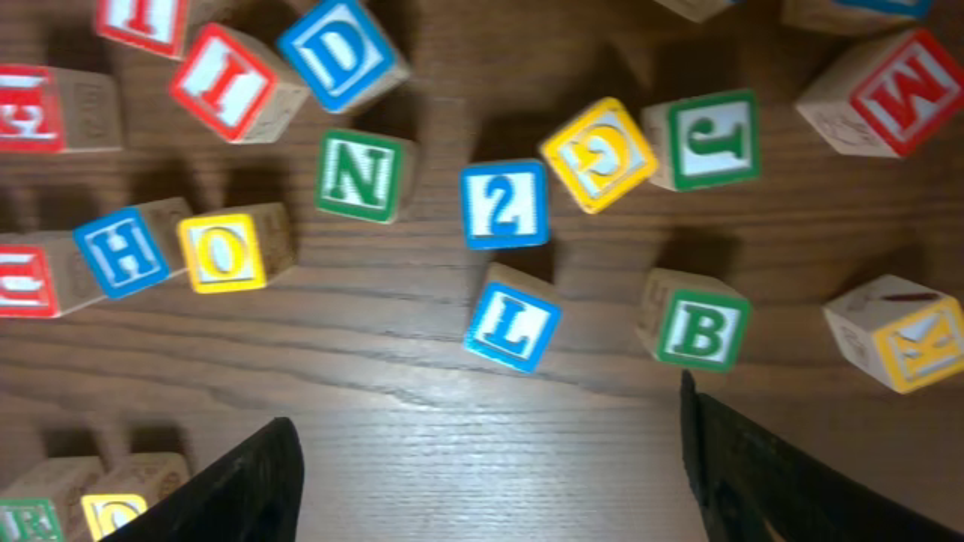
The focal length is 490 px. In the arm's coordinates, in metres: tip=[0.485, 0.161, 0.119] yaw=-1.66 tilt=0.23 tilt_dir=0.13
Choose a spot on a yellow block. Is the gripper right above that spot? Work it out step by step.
Yellow block: at (219, 238)
Going straight down, the gripper lands at: (491, 309)
Gap right in the picture ≈ -0.104 m
Gap up in the picture ≈ 0.027 m
Picture right, in the arm's axes = (cos(yaw), sin(yaw)) = (cos(-1.66), sin(-1.66)) = (-0.089, -0.996)
Picture up, in the arm's axes = (-sin(yaw), cos(yaw)) = (0.996, -0.089)
Move = gap right · picture right + gap up · picture up = -0.104 · (-0.089, -0.996) + 0.027 · (0.996, -0.089) = (0.036, 0.101) m
Target = tip + move = (0.485, 0.161) + (0.036, 0.101) = (0.521, 0.262) m
Length of the move = √(0.036² + 0.101²) = 0.107 m
Lined up (within 0.02 m)? 0.107 ≥ 0.02, so no
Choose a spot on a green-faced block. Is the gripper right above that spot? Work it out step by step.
Green-faced block: at (366, 160)
Going straight down, the gripper lands at: (491, 309)
Gap right in the picture ≈ -0.045 m
Gap up in the picture ≈ 0.056 m
Picture right, in the arm's axes = (cos(yaw), sin(yaw)) = (cos(-1.66), sin(-1.66)) = (-0.089, -0.996)
Picture up, in the arm's axes = (-sin(yaw), cos(yaw)) = (0.996, -0.089)
Move = gap right · picture right + gap up · picture up = -0.045 · (-0.089, -0.996) + 0.056 · (0.996, -0.089) = (0.060, 0.040) m
Target = tip + move = (0.485, 0.161) + (0.060, 0.040) = (0.545, 0.201) m
Length of the move = √(0.060² + 0.040²) = 0.072 m
Lined up (within 0.02 m)? 0.072 ≥ 0.02, so no
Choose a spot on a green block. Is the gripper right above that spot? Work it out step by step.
Green block: at (27, 518)
Going straight down, the gripper lands at: (491, 309)
Gap right in the picture ≈ -0.215 m
Gap up in the picture ≈ -0.107 m
Picture right, in the arm's axes = (cos(yaw), sin(yaw)) = (cos(-1.66), sin(-1.66)) = (-0.089, -0.996)
Picture up, in the arm's axes = (-sin(yaw), cos(yaw)) = (0.996, -0.089)
Move = gap right · picture right + gap up · picture up = -0.215 · (-0.089, -0.996) + (-0.107) · (0.996, -0.089) = (-0.087, 0.224) m
Target = tip + move = (0.485, 0.161) + (-0.087, 0.224) = (0.398, 0.385) m
Length of the move = √((-0.087)² + 0.224²) = 0.240 m
Lined up (within 0.02 m)? 0.240 ≥ 0.02, so no
